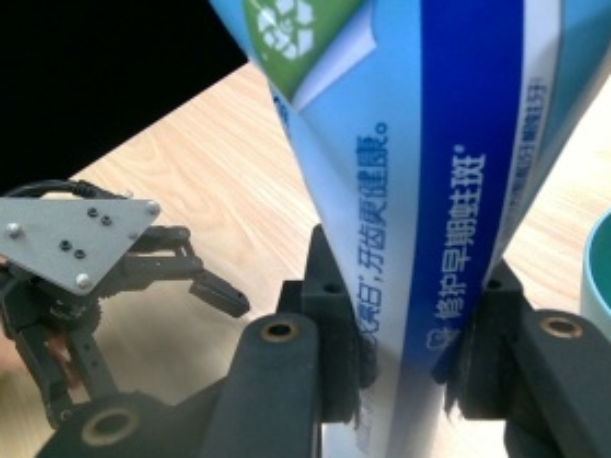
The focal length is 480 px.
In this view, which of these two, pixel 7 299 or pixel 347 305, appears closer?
pixel 347 305

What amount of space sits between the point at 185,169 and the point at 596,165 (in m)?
0.38

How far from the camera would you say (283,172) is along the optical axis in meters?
0.45

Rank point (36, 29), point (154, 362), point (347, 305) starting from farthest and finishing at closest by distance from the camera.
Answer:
point (36, 29), point (154, 362), point (347, 305)

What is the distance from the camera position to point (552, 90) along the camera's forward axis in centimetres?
4.5

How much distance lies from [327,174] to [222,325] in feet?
1.03

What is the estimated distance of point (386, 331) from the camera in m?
0.07

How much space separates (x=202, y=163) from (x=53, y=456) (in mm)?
469

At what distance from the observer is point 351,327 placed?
0.254 ft

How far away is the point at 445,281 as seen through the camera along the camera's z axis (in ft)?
0.21

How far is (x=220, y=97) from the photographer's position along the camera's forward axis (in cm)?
58.8

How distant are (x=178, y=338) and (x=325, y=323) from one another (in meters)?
0.31

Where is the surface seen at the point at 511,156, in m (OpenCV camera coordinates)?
(0.022, -0.008, 0.050)

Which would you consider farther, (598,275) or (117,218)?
(117,218)

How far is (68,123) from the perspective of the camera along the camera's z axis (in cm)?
95.3

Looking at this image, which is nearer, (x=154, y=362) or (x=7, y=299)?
(x=7, y=299)

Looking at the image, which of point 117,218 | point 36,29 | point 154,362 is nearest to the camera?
point 117,218

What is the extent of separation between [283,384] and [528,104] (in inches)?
1.71

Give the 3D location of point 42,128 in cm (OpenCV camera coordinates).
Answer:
(-48.7, -18.9, 93.2)

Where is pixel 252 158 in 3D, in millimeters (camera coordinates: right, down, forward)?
(-51, -70, 480)

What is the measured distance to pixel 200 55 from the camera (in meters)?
1.06

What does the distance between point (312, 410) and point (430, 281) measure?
2.3cm

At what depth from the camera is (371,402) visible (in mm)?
89
